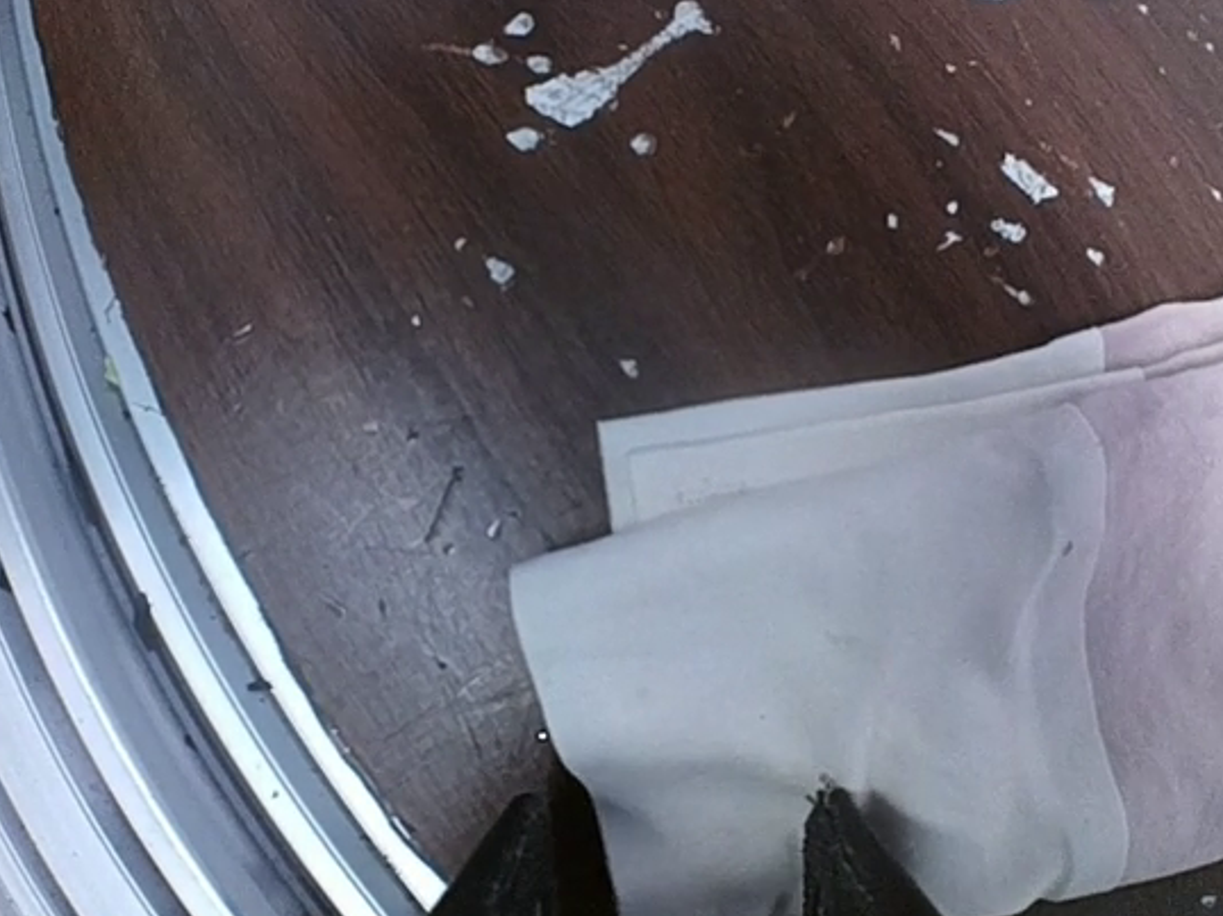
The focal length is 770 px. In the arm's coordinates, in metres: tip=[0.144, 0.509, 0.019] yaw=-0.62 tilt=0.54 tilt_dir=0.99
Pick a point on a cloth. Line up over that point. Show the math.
Cloth: at (1049, 598)
Where the gripper would land: (679, 827)
Offset right in the image ≈ 0.052 m
Offset up in the image ≈ 0.029 m
Image right, in the arm's axes = (cos(yaw), sin(yaw)) = (cos(-0.62), sin(-0.62)) = (0.814, -0.581)
Image up, in the arm's axes = (-sin(yaw), cos(yaw)) = (0.581, 0.814)
Move = offset right * image right + offset up * image up = 0.052 * (0.814, -0.581) + 0.029 * (0.581, 0.814) = (0.059, -0.007) m
New position = tip + move = (0.144, 0.509) + (0.059, -0.007) = (0.203, 0.502) m
Length of the move = sqrt(0.059^2 + (-0.007)^2) = 0.059 m
Lined up already (within 0.02 m)? 0.059 >= 0.02, so no
